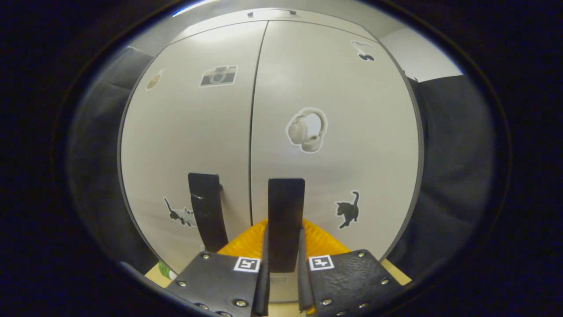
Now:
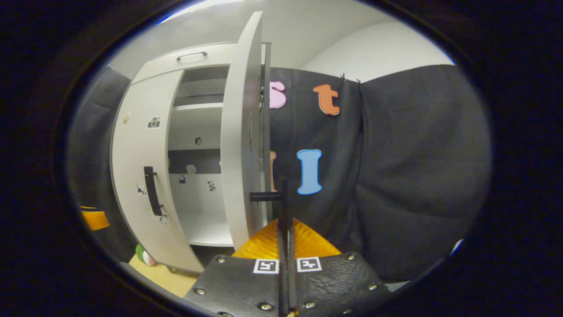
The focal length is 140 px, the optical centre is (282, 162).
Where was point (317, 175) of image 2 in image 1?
hidden
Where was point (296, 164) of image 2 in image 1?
hidden
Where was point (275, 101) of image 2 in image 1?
hidden
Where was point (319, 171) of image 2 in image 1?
hidden
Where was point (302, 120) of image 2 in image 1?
hidden
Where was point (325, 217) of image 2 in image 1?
hidden
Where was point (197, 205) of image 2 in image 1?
hidden
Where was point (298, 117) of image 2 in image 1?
hidden
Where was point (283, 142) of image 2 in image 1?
hidden
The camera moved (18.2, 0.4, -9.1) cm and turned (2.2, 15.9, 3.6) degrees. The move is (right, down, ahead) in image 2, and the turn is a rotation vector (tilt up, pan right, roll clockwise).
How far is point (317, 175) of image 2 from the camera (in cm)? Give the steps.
Match in image 1: hidden, so can't triangulate
Depth by eye ≈ 81.5 cm
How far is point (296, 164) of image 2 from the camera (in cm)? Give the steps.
Match in image 1: hidden, so can't triangulate
Depth by eye ≈ 76.8 cm
